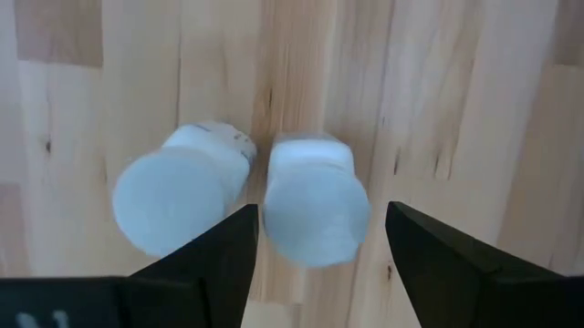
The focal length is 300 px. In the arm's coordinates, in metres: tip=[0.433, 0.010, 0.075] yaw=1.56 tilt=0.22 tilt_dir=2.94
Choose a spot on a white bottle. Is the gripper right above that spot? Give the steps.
White bottle: pixel (317, 208)
Spot straight below the gripper: (324, 217)
Offset right in the picture ≈ -0.003 m
Offset up in the picture ≈ 0.005 m
Picture right, in the arm's axes = (cos(yaw), sin(yaw)) = (cos(1.56), sin(1.56)) = (0.011, 1.000)
Picture up, in the arm's axes = (-sin(yaw), cos(yaw)) = (-1.000, 0.011)
Move = offset right × picture right + offset up × picture up = -0.003 × (0.011, 1.000) + 0.005 × (-1.000, 0.011) = (-0.005, -0.003) m
New position = tip + move = (0.433, 0.010) + (-0.005, -0.003) = (0.428, 0.007) m
Distance to move = √((-0.005)² + (-0.003)²) = 0.006 m
Lined up (within 0.02 m)? 0.006 < 0.02, so yes
